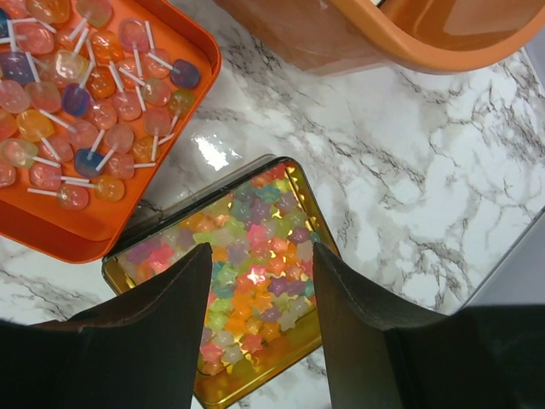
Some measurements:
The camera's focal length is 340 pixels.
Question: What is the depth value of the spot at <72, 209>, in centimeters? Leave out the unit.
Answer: 26.5

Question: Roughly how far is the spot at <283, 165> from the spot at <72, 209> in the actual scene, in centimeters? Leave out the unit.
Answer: 17.5

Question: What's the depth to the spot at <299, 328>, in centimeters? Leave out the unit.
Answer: 33.9

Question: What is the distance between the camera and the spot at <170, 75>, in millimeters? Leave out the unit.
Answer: 264

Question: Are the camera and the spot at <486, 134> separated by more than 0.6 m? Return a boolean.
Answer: false

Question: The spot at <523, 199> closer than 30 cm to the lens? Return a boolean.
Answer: false

